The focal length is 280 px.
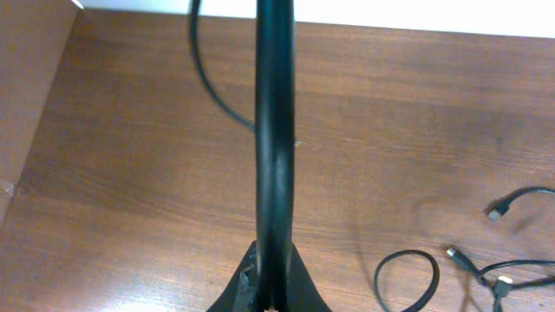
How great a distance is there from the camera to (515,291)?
0.417 metres

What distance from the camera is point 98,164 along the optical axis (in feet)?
1.800

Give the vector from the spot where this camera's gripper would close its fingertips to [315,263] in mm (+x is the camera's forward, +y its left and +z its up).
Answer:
(365, -61, -142)

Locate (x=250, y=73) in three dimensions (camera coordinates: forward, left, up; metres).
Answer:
(0.552, 0.055, 0.163)

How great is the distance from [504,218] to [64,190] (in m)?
0.783

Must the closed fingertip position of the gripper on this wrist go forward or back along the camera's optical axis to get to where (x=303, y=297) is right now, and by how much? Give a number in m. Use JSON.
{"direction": "back", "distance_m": 0.035}

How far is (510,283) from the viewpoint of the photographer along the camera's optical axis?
419mm

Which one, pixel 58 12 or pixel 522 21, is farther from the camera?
pixel 58 12

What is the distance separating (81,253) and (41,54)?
415 millimetres

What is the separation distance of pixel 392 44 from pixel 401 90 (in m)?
0.095

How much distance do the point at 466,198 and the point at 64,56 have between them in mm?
848

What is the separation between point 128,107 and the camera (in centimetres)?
56.9

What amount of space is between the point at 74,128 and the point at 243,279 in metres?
0.658

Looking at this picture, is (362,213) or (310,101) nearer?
(362,213)

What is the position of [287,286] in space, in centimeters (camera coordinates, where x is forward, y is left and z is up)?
(6.4, -0.2, -3.0)

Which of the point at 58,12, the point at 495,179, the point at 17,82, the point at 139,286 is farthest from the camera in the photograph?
the point at 58,12

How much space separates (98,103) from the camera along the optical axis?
580 millimetres

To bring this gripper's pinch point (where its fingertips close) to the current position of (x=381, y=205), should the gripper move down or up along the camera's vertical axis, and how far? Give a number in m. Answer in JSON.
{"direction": "down", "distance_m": 0.048}

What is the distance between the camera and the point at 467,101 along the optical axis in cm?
48.7

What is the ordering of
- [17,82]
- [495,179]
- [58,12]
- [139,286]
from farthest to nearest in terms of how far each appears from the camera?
[58,12], [17,82], [139,286], [495,179]

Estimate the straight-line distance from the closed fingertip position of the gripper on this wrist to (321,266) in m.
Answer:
0.398

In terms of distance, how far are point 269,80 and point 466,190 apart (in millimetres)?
512

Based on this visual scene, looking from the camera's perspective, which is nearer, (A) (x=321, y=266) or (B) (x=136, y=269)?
(A) (x=321, y=266)

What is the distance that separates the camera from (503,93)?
483 mm

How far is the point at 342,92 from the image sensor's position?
1.705 ft

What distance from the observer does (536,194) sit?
17.38 inches

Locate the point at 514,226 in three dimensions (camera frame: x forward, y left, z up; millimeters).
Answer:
(436, -370, -110)
